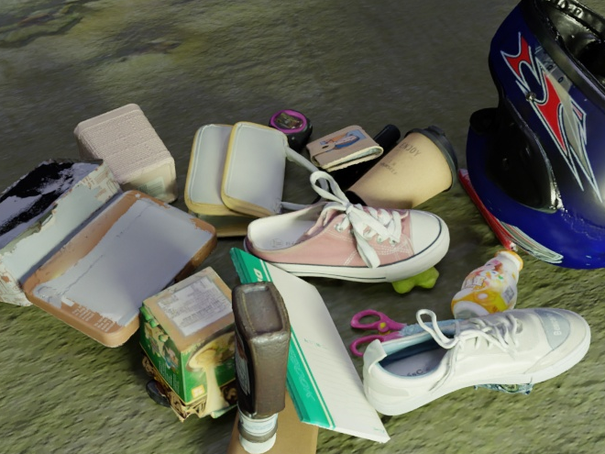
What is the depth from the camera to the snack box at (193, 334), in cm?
84.5
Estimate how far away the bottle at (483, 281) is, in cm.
96.3
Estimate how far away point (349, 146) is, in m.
1.10
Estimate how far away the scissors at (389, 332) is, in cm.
92.8
